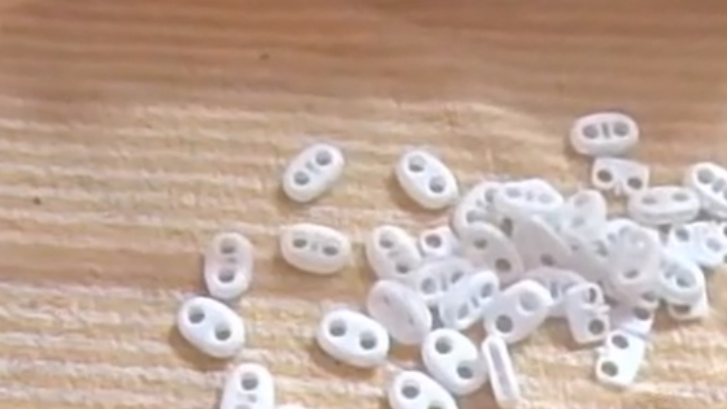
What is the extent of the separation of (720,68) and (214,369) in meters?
0.20

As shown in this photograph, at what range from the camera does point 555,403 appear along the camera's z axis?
346mm

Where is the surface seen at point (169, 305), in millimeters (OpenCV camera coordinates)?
(-61, 32, 363)

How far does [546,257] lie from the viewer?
1.195ft

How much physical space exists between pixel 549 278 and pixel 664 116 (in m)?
0.08

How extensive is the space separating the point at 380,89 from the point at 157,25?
8.5 centimetres

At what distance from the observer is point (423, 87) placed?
402mm

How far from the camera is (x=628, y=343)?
35.5 cm

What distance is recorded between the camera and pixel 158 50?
0.41m

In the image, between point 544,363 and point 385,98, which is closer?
point 544,363

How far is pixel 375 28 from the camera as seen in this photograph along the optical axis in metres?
0.41

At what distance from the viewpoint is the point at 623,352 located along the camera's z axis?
353mm

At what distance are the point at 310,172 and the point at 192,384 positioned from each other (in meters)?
0.08

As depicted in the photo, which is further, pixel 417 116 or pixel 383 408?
pixel 417 116

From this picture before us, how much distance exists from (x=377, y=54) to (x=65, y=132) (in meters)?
0.11

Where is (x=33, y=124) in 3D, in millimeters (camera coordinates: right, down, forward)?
(-114, -28, 398)

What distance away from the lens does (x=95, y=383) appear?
352 mm

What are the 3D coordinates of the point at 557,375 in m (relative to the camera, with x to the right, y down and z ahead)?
(0.059, 0.052, 0.351)

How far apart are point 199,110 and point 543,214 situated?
125mm

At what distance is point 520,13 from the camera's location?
16.29 inches

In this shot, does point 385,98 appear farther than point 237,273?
Yes
